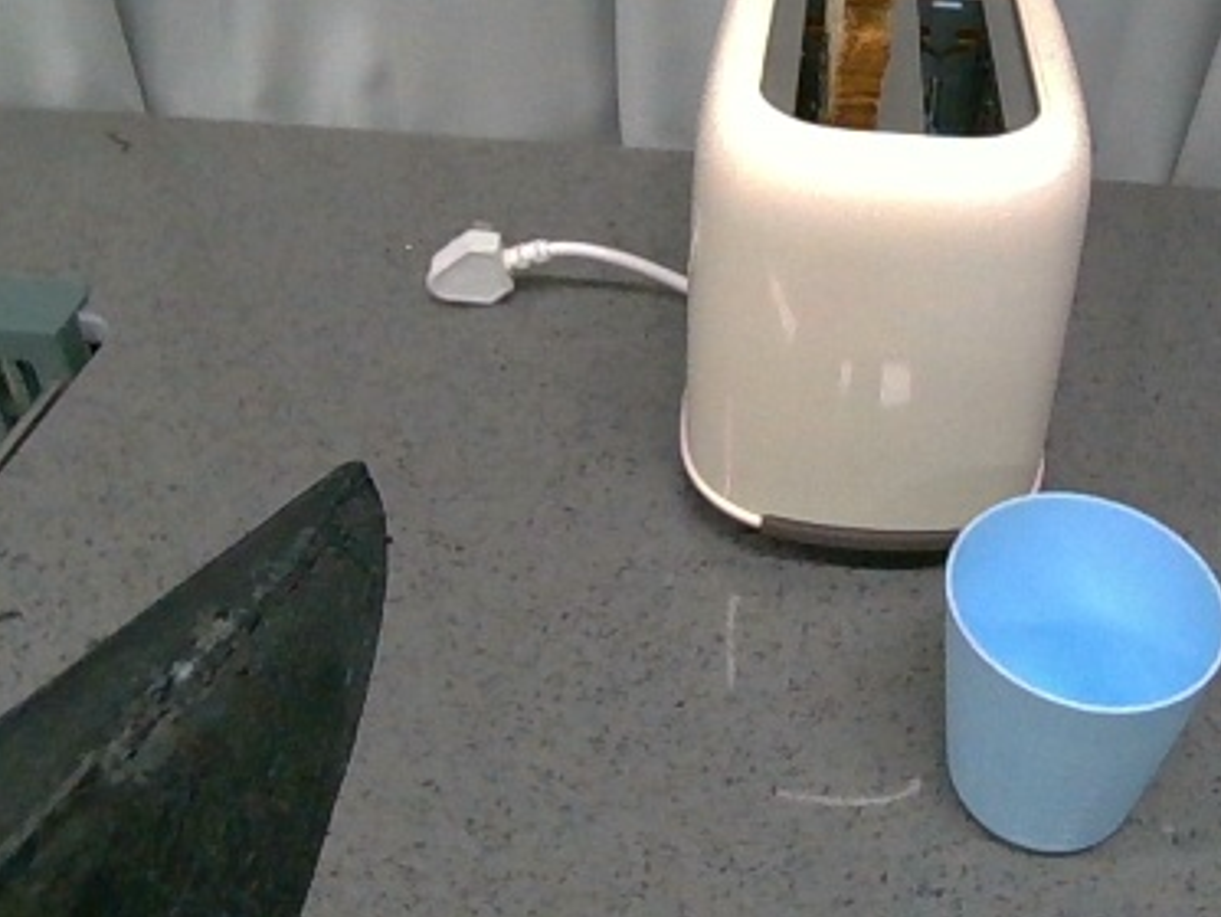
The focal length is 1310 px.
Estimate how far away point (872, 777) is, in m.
0.406
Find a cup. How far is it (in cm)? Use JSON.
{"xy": [1088, 617], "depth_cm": 41.2}
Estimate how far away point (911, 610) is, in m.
0.463
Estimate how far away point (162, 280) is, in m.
0.609
